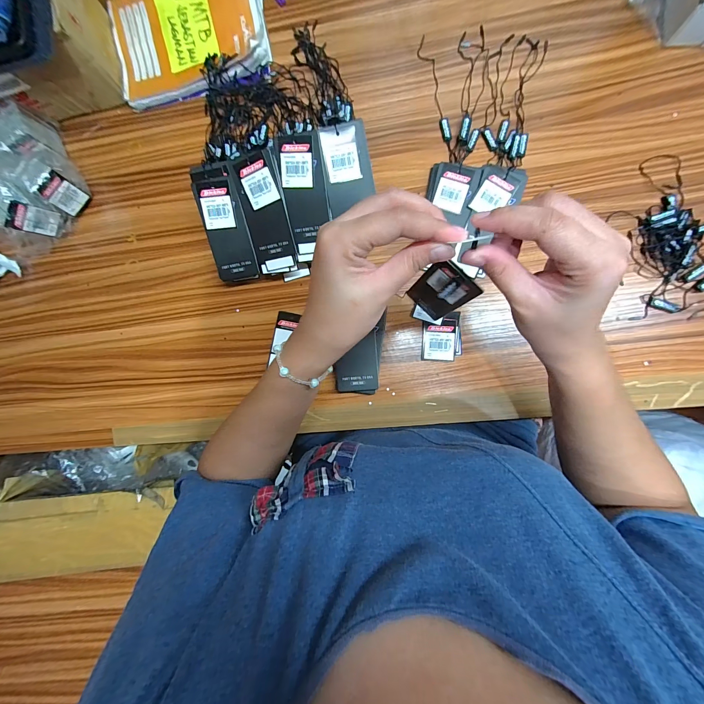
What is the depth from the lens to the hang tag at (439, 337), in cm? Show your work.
Edge pixels: (445, 318), (444, 361)
Actual size across the view ≈ 5.3 cm
Apparent size = sqrt((445 - 444)^2 + (361 - 318)^2) = 43 px
Focal length ≈ 310 px
Depth = focal length * actual size / apparent size = 310 * 5.3 / 43 = 38.2 cm
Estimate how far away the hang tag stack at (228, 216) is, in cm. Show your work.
Edge pixels: (206, 165), (242, 282)
Actual size across the view ≈ 14.6 cm
Apparent size = sqrt((242 - 206)^2 + (282 - 165)^2) = 122 px
Depth = focal length * actual size / apparent size = 310 * 14.6 / 122 = 37.1 cm
